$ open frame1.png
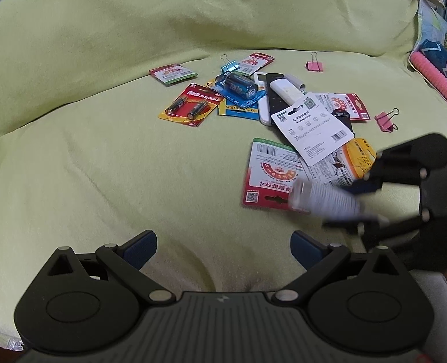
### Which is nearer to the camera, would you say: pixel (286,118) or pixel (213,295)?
Pixel (213,295)

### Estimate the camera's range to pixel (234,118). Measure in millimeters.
334 millimetres

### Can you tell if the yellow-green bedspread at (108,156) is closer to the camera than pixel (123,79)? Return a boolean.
True

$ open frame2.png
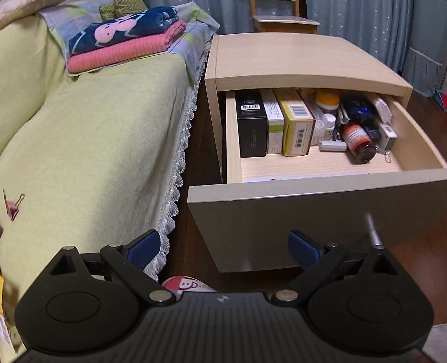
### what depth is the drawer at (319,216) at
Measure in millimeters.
151 millimetres

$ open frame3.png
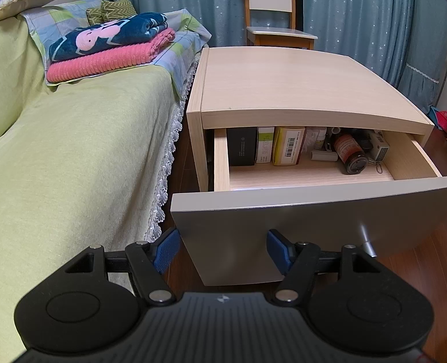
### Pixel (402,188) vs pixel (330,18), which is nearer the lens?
Pixel (402,188)

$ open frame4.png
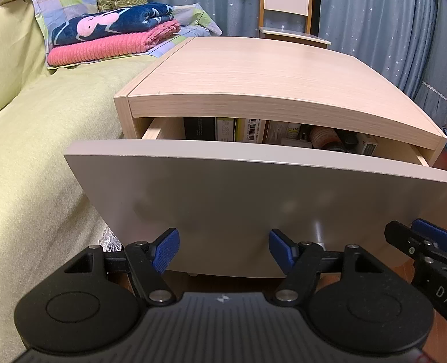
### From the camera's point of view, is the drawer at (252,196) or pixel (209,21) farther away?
Pixel (209,21)

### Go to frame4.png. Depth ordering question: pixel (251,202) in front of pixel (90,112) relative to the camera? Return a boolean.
True

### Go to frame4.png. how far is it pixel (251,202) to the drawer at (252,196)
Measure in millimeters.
6 millimetres

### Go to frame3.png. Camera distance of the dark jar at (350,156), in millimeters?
290 millimetres

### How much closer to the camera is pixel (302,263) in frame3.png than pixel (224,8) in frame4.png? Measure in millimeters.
1024 millimetres

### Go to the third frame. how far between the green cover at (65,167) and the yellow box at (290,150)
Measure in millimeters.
341 millimetres

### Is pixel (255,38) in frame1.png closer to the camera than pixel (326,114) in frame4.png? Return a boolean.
False

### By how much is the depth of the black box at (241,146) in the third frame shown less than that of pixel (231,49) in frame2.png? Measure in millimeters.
56 millimetres

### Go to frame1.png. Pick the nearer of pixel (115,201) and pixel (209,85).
Pixel (115,201)

